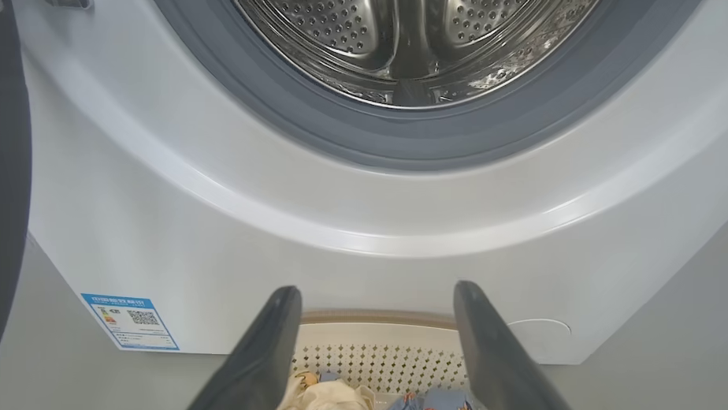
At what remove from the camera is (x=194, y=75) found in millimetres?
250

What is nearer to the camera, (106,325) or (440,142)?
(440,142)

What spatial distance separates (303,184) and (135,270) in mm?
174

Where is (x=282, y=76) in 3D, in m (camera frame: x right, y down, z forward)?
(-0.053, -0.085, 0.267)

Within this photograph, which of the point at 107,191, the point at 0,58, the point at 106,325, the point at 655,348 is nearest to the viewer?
the point at 0,58

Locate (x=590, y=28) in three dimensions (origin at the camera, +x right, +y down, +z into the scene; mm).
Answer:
(150, -117, 256)

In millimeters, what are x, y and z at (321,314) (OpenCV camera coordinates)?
(-41, 106, 380)

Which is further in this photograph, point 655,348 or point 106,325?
point 655,348

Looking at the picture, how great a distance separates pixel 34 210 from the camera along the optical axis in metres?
0.304

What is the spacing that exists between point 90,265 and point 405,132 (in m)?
0.293

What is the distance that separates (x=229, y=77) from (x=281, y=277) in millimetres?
180

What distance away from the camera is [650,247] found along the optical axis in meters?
0.329

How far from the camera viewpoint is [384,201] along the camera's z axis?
31.8cm

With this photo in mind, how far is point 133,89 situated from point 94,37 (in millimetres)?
34

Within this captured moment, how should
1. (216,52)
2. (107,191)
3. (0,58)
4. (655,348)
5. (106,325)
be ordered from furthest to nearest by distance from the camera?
(655,348)
(106,325)
(107,191)
(216,52)
(0,58)

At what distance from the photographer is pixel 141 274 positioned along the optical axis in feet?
1.165

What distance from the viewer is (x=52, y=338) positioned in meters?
0.467

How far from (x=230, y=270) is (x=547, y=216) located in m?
0.275

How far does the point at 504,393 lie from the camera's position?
0.082 m

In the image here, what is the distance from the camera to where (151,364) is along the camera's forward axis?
1.501 feet

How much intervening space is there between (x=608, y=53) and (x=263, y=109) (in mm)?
228

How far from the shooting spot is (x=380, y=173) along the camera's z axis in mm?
301

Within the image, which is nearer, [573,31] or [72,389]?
[573,31]
